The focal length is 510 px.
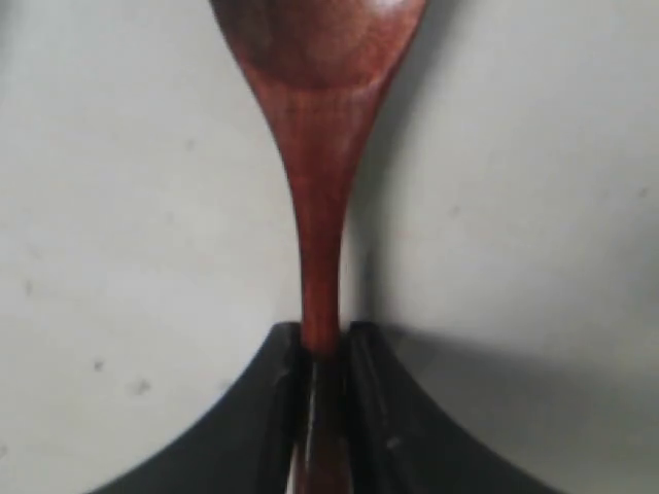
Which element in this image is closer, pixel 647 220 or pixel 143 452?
pixel 647 220

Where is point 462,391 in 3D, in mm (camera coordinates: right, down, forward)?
(33, 41, 125)

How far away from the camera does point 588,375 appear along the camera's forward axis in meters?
0.121

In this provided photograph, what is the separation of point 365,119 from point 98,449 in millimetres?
119

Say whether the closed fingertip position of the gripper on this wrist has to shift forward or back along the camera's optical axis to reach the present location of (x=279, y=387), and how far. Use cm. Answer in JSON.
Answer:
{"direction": "back", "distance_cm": 3.3}

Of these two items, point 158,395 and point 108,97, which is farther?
point 158,395

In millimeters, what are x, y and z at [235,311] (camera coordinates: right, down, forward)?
(-22, 20, 121)

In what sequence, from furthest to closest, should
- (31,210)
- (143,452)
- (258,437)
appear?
(143,452) > (31,210) > (258,437)

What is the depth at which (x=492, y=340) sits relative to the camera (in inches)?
4.70

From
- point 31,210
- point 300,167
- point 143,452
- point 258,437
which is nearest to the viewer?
point 258,437

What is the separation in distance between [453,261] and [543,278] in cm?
2.0

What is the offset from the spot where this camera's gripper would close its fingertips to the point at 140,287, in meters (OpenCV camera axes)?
(-0.044, -0.017, 0.001)

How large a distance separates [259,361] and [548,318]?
2.61 inches

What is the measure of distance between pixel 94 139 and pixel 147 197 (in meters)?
0.016

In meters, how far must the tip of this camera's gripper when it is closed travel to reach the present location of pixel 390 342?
0.016

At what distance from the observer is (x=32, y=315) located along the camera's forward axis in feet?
0.416

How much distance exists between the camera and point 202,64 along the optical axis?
3.94 inches

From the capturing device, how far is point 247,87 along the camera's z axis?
0.331 feet

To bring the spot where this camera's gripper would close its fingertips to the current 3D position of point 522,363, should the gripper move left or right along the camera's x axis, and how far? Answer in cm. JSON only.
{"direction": "right", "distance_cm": 4.6}

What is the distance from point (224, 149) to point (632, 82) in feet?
0.264

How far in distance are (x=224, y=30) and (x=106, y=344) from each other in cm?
8.6

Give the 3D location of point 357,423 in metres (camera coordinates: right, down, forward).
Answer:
(0.005, 0.036, 0.093)

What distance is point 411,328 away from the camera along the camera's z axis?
0.119 metres

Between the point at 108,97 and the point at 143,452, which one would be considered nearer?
the point at 108,97

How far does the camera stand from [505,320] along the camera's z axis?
117 millimetres

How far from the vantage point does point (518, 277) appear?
0.113 m

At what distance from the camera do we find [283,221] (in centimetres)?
11.1
